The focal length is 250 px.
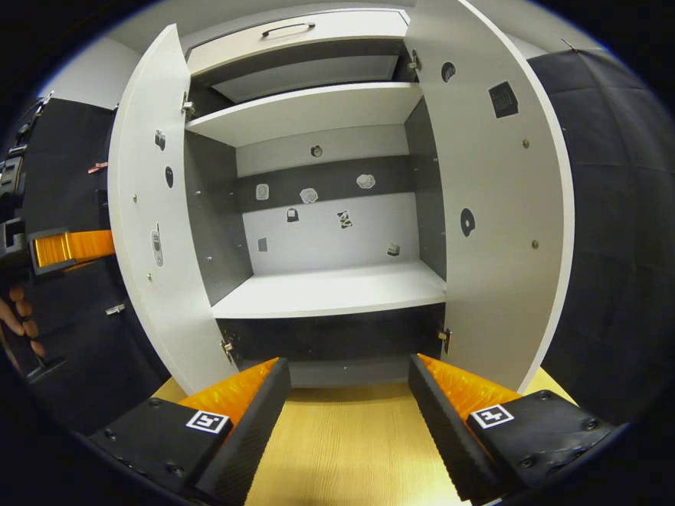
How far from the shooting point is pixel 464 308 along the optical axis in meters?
0.327

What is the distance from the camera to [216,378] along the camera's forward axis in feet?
1.301

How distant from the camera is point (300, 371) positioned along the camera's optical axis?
1.598ft

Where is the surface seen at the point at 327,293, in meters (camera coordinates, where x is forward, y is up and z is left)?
(0.495, -0.094, 0.021)

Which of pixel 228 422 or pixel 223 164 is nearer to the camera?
pixel 228 422

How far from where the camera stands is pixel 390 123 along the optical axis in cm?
58.7

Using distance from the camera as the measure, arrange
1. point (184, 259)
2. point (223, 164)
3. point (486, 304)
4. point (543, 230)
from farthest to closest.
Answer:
point (223, 164) → point (184, 259) → point (486, 304) → point (543, 230)

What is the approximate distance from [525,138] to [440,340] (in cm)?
43.0

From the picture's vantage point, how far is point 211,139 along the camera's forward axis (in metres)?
0.500

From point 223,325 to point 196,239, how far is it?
0.219 m

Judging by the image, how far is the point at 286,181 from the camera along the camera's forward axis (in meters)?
0.640

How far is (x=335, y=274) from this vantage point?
0.619 metres

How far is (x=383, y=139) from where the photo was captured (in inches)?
23.75

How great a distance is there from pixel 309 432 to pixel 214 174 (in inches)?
28.26

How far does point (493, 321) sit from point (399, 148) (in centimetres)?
55.5

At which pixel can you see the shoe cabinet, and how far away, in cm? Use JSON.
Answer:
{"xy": [312, 223], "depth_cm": 65.8}

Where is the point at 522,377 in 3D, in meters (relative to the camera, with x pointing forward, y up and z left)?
(0.163, -0.145, -0.185)

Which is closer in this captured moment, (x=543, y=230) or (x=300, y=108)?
(x=543, y=230)
